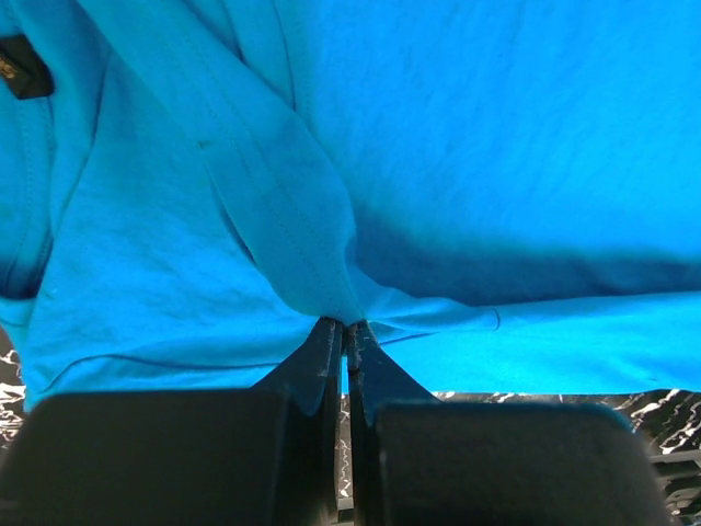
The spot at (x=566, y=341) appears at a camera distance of 23.9 cm.
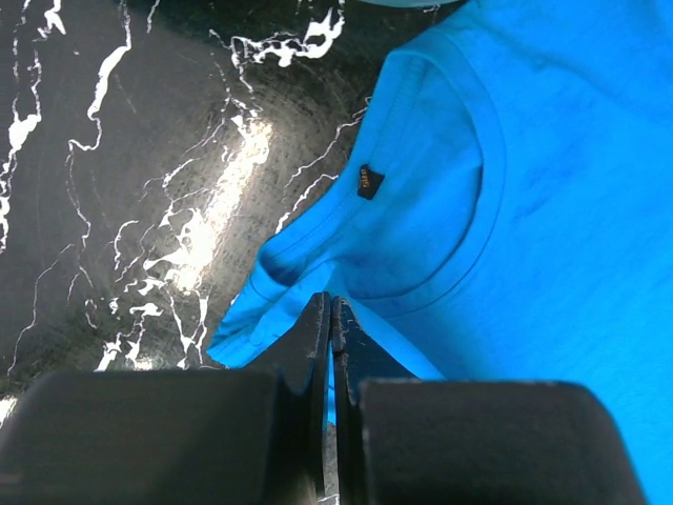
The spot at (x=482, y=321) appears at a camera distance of 27.2 cm.
